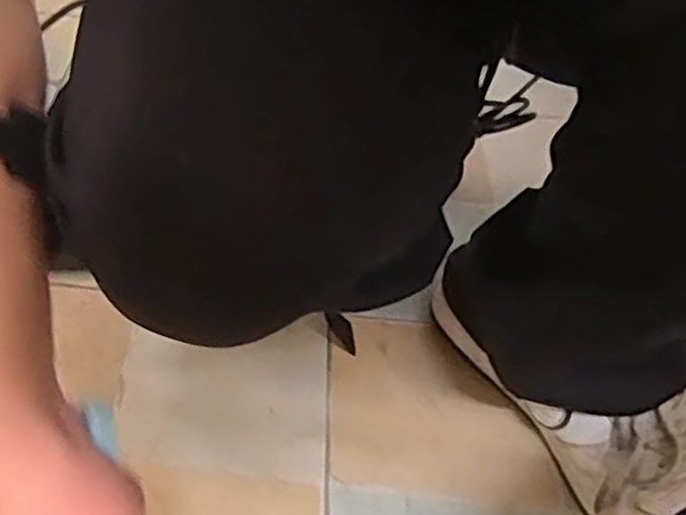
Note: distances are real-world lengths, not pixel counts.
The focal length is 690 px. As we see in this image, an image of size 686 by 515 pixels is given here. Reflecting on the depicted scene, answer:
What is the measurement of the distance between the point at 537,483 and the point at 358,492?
4.64 inches

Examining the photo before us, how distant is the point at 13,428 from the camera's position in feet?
0.721

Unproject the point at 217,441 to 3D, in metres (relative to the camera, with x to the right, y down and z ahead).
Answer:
(-0.087, 0.128, 0.468)

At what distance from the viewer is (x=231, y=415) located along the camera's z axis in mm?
484

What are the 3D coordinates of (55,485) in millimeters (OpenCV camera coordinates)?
(-99, 80, 222)

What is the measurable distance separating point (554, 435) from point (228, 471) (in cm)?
21.0

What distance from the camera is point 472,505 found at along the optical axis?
472mm

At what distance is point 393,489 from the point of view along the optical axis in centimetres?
47.2

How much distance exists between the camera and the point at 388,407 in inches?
20.50

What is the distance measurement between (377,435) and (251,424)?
0.292ft

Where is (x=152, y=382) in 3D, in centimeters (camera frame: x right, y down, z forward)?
(-13.8, 9.1, 48.5)

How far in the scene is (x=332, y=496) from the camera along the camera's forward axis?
460 millimetres

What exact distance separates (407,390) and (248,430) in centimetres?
12.6

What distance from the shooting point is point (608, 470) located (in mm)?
453

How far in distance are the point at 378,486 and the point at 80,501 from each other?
0.278 metres

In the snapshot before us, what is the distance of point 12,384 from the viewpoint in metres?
0.227

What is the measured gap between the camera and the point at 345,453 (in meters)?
0.486
